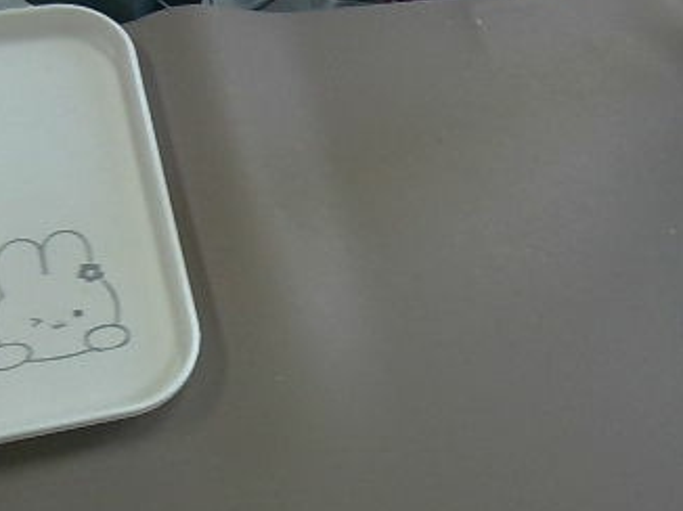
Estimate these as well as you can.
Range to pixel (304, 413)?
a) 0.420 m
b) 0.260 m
a
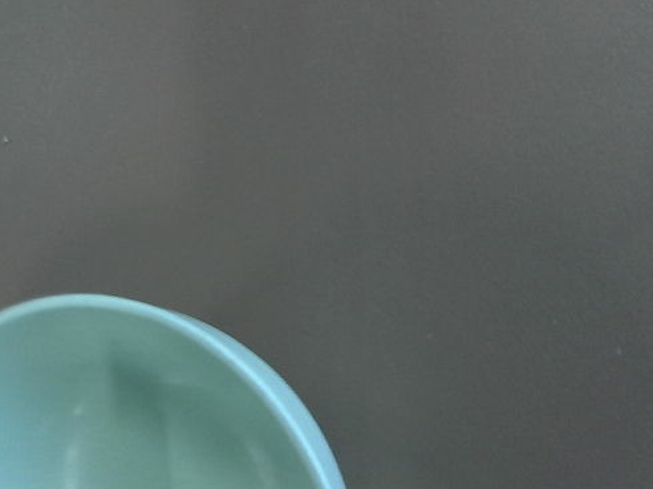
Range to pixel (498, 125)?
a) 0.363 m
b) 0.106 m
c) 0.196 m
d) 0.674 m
c
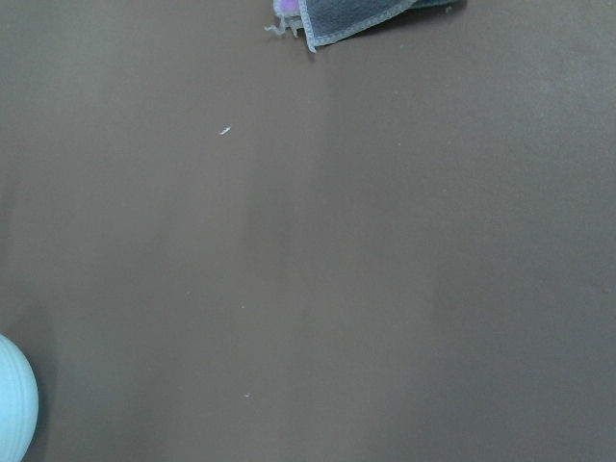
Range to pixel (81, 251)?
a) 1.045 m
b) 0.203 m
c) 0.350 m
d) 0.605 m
c
